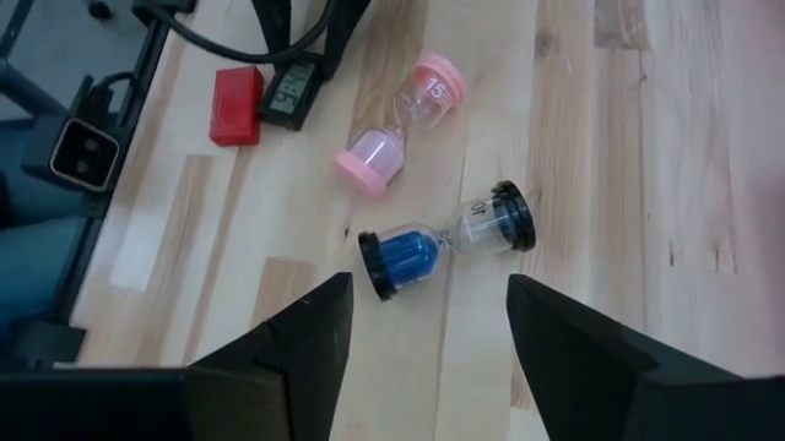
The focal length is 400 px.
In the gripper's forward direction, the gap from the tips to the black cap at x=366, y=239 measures 0.128m.
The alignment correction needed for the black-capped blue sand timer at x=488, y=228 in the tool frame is 0.046m right and 0.031m down.
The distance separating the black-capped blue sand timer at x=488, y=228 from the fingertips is 0.136m.
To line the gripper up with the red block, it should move 0.133m left and 0.049m up.
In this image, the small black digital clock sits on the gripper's left.
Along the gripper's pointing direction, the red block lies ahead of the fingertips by 0.235m.
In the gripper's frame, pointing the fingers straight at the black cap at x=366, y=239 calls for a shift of 0.027m left and 0.040m down.
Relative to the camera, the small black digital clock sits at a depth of 0.309m.
